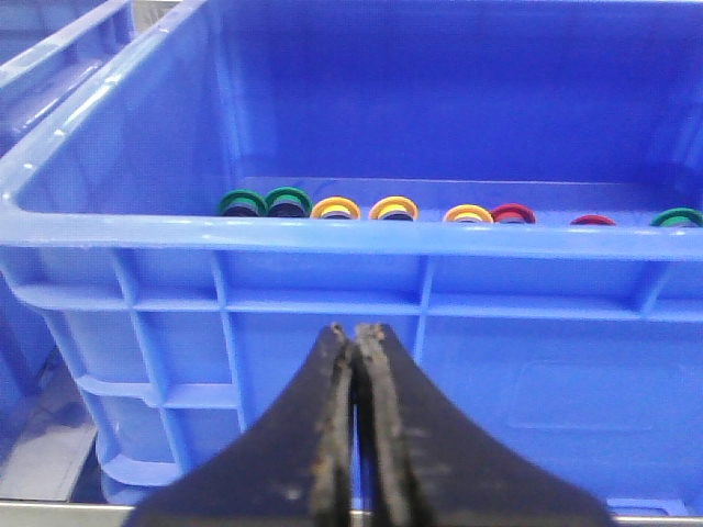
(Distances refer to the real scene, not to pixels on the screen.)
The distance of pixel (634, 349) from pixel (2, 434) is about 11.1 in.
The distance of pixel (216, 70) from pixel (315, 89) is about 3.1 in.
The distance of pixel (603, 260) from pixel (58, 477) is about 9.8 in.
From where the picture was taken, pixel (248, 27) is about 16.4 in away.
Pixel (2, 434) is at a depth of 10.4 in.
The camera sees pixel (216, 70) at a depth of 16.4 in.
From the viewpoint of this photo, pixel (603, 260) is 6.4 in away.
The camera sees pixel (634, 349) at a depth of 7.4 in.
